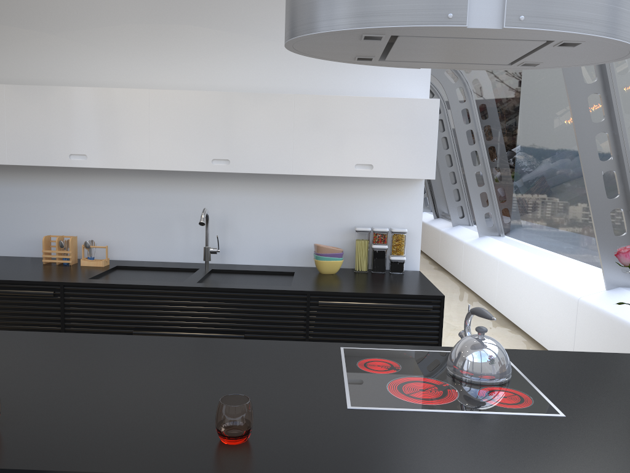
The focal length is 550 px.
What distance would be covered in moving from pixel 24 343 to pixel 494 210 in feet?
22.0

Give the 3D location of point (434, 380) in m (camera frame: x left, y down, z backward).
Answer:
(-0.40, 0.49, -1.84)

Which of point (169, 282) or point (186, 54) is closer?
point (169, 282)

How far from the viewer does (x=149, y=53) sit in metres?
3.82

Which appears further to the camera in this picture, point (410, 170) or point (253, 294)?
point (410, 170)

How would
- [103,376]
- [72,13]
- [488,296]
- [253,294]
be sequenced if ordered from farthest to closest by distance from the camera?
[488,296]
[72,13]
[253,294]
[103,376]

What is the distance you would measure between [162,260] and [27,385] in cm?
232

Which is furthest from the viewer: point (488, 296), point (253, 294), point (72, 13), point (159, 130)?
point (488, 296)

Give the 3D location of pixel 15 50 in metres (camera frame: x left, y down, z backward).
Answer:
(2.10, -1.30, -3.82)

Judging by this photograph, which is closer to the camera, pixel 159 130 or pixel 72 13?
pixel 159 130

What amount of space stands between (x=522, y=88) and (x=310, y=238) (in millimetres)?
3200

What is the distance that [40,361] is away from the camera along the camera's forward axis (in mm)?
1894

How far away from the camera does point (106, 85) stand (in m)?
3.85

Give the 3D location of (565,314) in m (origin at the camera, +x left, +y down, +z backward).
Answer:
(-2.06, 0.64, -4.49)

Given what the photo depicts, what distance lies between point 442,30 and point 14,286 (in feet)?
9.30

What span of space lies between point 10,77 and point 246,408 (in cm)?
353

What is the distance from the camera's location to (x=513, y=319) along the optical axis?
224 inches

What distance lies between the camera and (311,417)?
1.54m

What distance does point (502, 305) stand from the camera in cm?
604

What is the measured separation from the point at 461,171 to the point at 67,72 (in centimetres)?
668

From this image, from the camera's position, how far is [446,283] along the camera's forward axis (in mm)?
7931

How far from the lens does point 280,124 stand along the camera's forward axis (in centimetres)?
353

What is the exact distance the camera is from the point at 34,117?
139 inches
